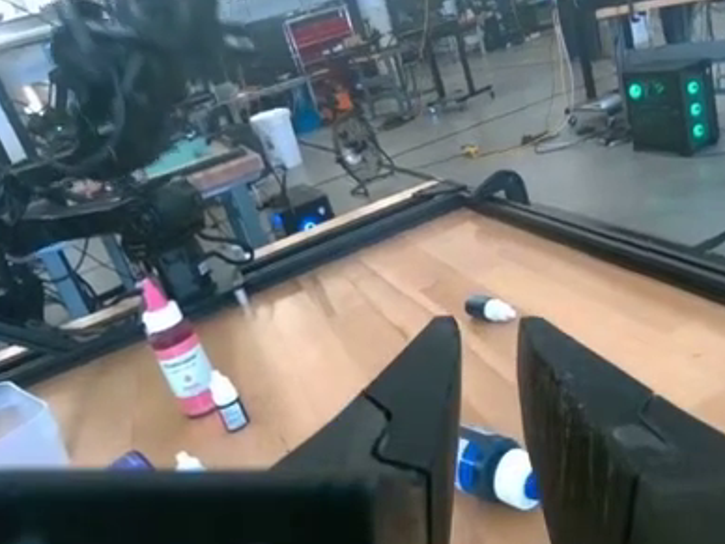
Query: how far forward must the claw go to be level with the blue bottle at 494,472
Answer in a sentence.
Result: In the gripper's forward direction, the gap from the tips to the blue bottle at 494,472 measures 0.155 metres.
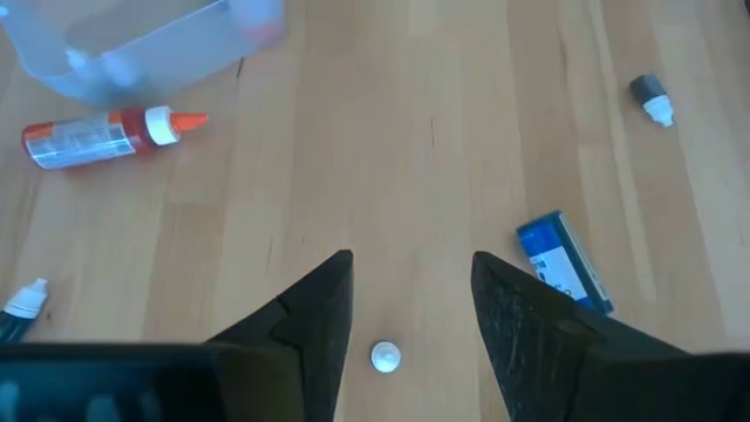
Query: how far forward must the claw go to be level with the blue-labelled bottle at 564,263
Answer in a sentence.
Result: In the gripper's forward direction, the gap from the tips to the blue-labelled bottle at 564,263 measures 0.133 metres.
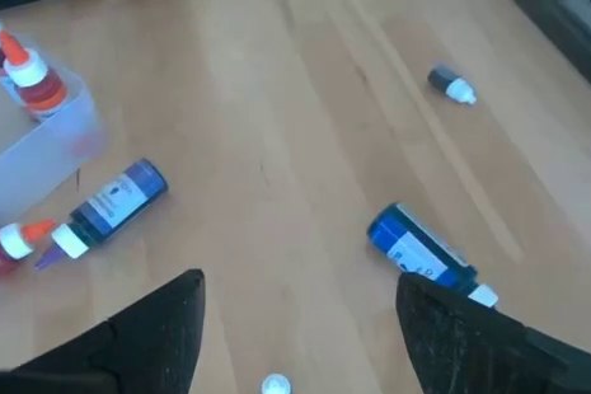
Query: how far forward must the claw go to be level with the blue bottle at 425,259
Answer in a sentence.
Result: In the gripper's forward direction, the gap from the tips to the blue bottle at 425,259 measures 0.163 metres.
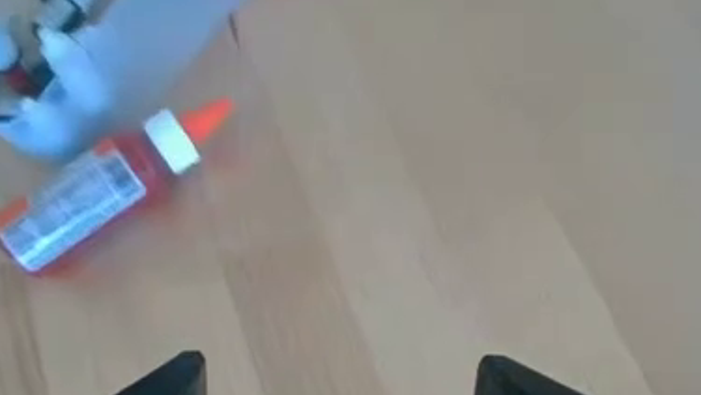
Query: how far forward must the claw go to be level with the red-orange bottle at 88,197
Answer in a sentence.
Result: In the gripper's forward direction, the gap from the tips to the red-orange bottle at 88,197 measures 0.165 metres.
